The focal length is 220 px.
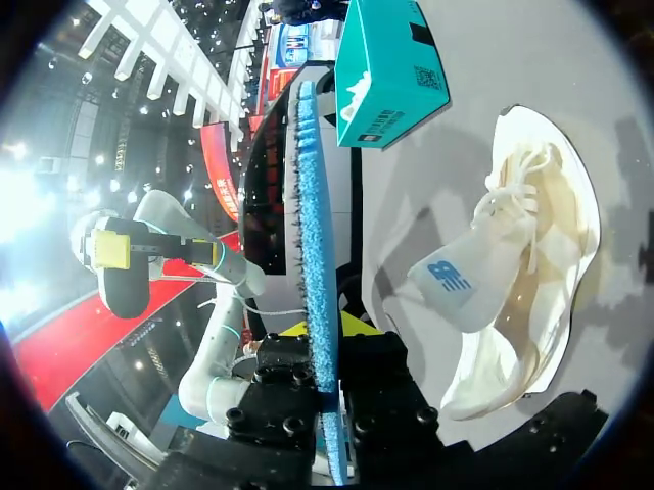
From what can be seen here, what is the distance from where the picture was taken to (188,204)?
180.15 inches

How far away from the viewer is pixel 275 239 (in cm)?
261.9

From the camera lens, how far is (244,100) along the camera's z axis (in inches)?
201.27

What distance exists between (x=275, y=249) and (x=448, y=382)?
2.527m

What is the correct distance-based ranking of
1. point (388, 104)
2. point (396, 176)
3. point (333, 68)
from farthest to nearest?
point (333, 68), point (396, 176), point (388, 104)

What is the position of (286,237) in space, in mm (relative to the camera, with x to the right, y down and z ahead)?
(-554, 30, 2622)

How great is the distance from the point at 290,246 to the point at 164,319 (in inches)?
153.74

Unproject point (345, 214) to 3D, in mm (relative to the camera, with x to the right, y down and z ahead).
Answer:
(174, -247, 2666)

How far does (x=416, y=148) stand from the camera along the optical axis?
16.24 inches

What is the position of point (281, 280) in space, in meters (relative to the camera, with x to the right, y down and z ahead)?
(-0.645, 0.583, 2.689)

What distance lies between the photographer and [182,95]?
12.003 ft

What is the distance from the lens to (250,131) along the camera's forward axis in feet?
17.181

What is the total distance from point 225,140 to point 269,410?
5711 mm

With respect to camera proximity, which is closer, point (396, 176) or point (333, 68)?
point (396, 176)

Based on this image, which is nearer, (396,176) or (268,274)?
(396,176)

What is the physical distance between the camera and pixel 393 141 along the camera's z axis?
0.529 meters

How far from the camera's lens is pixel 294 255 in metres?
2.654

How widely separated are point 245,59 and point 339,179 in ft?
20.109

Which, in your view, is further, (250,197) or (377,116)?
(250,197)

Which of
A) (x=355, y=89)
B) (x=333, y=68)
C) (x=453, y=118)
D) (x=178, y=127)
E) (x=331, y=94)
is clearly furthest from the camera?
(x=178, y=127)

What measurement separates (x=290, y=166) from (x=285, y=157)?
135 mm

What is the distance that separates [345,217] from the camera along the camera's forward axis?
8.759 ft

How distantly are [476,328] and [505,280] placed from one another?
1.34 inches
